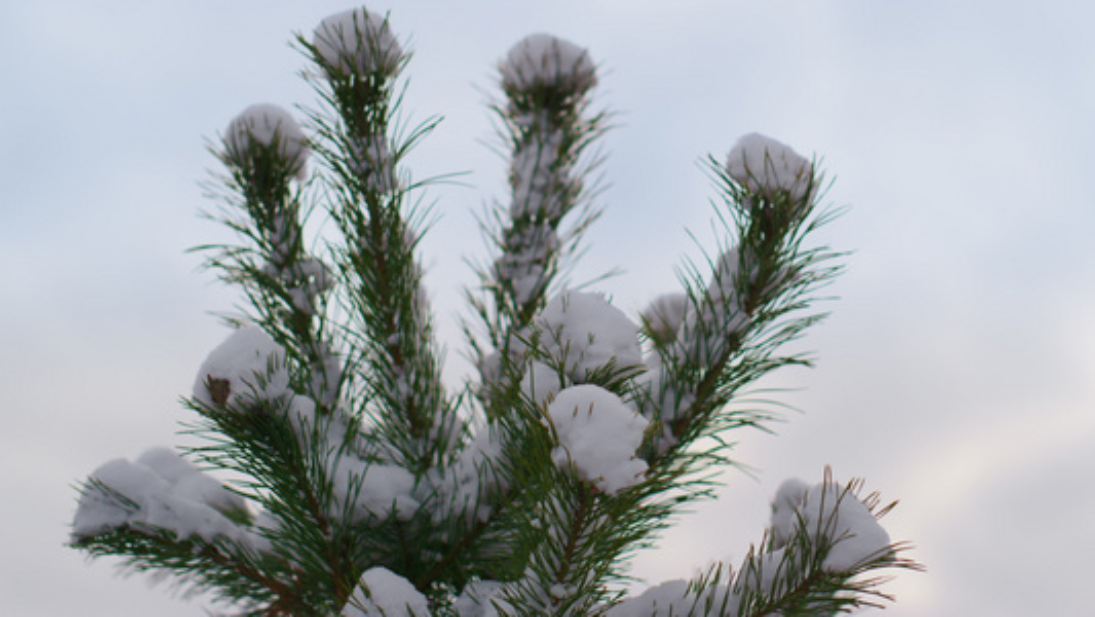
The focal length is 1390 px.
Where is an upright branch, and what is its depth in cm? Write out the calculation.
Position in the image: (379, 241)
Edges: (346, 15), (416, 472)
Apparent span = √((416 − 346)² + (472 − 15)²) = 462 px
Real span ≈ 31.2 cm
Depth = focal length × real span / apparent span = 1390 × 31.2 / 462 = 93.9 cm
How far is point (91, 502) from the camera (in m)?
0.893
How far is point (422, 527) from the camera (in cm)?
88.4
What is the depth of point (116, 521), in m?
0.883
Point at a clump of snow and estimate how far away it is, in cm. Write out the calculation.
Position in the image: (159, 500)
Edges: (83, 492), (247, 511)
Apparent span = √((247 − 83)² + (511 − 492)²) = 165 px
Real span ≈ 10.6 cm
Depth = focal length × real span / apparent span = 1390 × 10.6 / 165 = 89.3 cm
